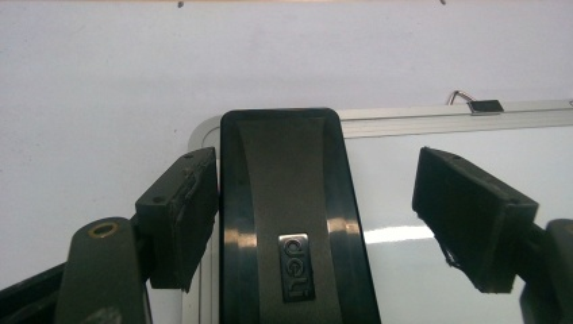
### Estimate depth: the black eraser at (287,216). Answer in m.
about 0.102 metres

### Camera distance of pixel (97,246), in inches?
about 2.3 inches

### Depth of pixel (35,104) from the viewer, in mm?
about 162 millimetres

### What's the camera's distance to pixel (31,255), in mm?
about 126 millimetres

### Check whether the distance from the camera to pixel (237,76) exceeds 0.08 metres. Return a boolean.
true

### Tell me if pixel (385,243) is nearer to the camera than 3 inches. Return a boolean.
false

